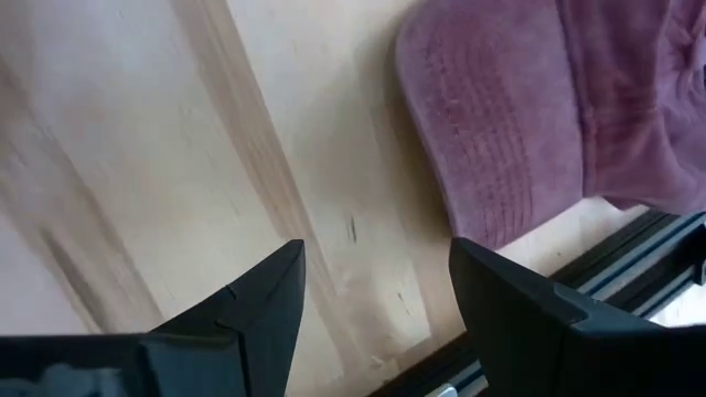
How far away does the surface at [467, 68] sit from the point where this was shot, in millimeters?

139

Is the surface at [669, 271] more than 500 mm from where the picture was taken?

No

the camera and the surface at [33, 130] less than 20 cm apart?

Yes

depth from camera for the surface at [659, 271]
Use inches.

10.8

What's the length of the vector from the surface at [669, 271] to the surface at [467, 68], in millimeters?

272

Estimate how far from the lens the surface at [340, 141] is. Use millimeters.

160

